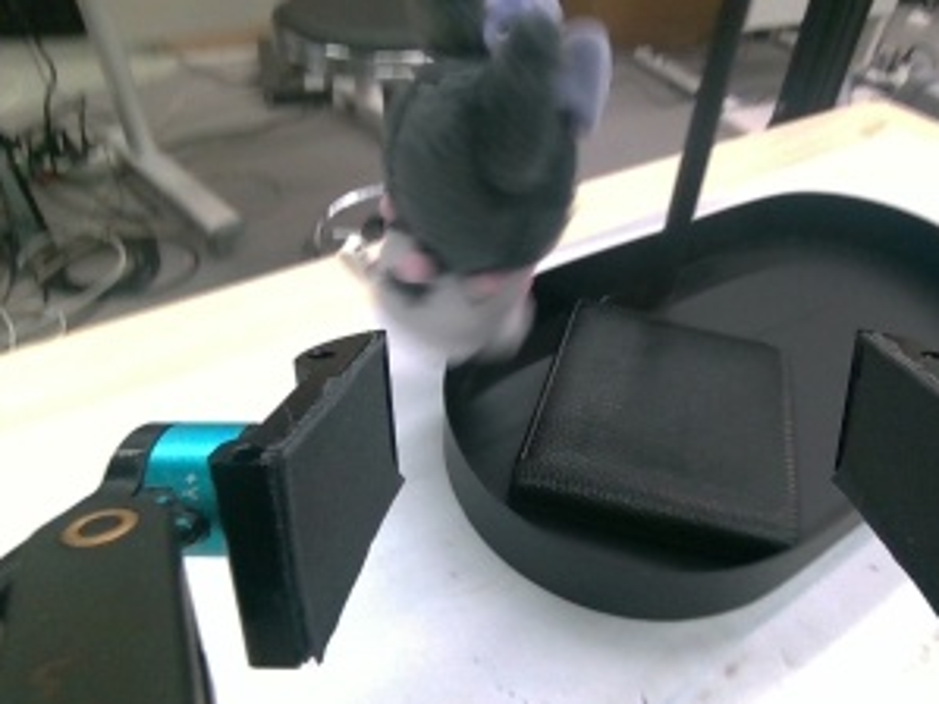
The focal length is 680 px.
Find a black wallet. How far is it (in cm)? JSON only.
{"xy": [654, 463], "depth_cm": 24.3}
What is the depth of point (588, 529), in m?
0.237
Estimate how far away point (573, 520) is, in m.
0.238
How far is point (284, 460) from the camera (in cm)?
6.9
